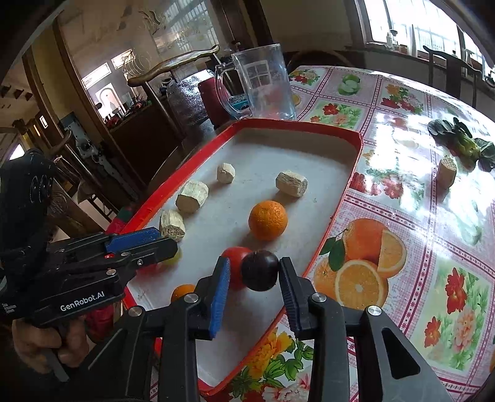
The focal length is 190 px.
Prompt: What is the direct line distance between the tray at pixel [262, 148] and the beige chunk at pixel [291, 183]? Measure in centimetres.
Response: 11.2 cm

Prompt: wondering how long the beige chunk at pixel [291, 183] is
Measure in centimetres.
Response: 3.2 cm

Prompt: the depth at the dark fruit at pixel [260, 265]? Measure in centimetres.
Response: 11.5 cm

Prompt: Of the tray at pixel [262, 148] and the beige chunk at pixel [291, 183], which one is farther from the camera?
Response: the tray

